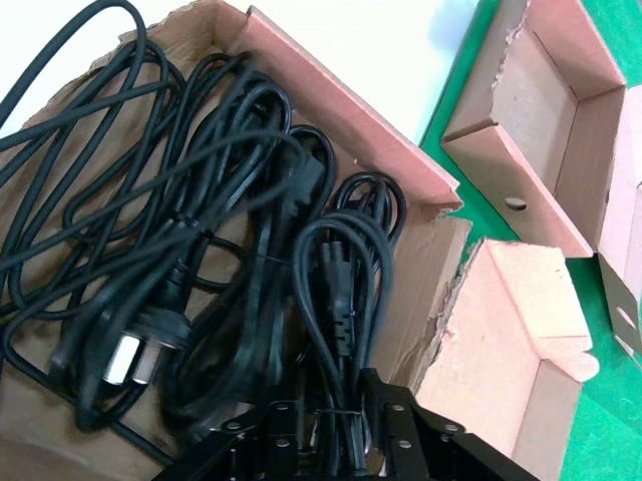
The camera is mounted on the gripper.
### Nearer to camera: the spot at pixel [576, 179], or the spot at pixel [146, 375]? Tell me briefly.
It's the spot at pixel [146, 375].

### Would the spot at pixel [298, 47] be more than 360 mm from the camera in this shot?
no

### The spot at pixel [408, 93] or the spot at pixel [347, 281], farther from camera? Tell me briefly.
The spot at pixel [408, 93] lies farther out.

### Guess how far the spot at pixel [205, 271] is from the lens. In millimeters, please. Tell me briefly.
Approximately 221 mm.

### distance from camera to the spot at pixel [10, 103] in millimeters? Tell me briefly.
Its depth is about 153 mm.

